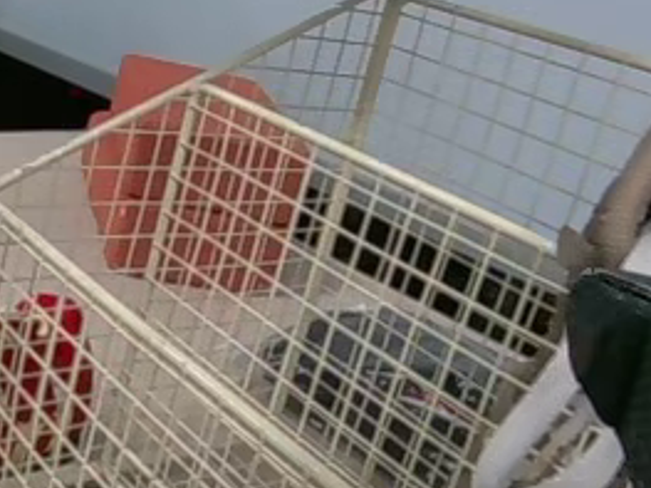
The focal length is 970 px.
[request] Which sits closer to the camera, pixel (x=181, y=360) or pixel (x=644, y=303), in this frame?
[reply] pixel (x=644, y=303)
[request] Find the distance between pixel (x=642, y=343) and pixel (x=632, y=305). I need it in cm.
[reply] 0.4 centimeters
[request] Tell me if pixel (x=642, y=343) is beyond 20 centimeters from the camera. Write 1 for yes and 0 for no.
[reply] 0
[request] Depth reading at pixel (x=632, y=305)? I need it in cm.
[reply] 9.7 centimeters
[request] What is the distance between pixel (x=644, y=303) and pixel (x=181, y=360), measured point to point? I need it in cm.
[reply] 12.0 centimeters
